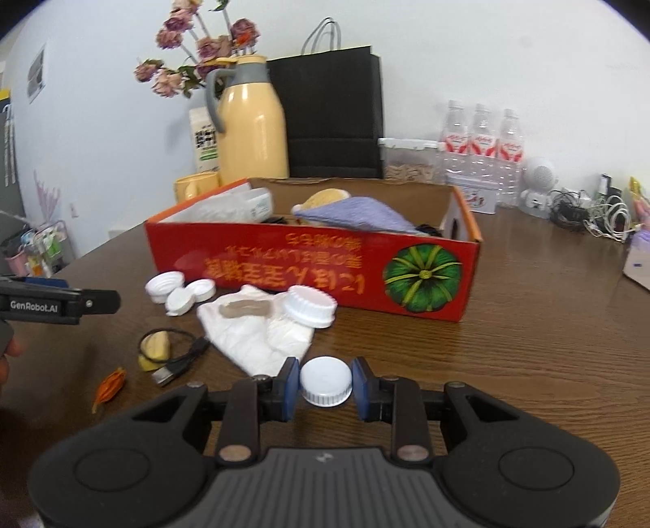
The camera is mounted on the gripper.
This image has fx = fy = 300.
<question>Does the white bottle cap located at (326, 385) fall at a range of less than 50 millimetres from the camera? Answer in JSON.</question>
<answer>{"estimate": false}</answer>
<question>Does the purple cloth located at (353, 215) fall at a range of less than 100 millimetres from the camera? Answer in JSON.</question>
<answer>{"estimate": false}</answer>
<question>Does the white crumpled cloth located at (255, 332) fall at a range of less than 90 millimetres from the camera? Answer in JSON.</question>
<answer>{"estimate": false}</answer>
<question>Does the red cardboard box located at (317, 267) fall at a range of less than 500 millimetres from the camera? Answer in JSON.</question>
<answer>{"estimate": true}</answer>
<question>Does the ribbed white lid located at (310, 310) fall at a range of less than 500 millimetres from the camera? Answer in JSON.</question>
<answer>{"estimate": true}</answer>
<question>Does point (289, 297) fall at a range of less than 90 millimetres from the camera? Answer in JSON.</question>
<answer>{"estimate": false}</answer>
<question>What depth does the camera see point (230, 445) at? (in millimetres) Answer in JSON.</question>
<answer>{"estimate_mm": 59}</answer>
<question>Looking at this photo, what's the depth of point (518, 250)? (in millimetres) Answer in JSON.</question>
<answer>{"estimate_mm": 362}</answer>
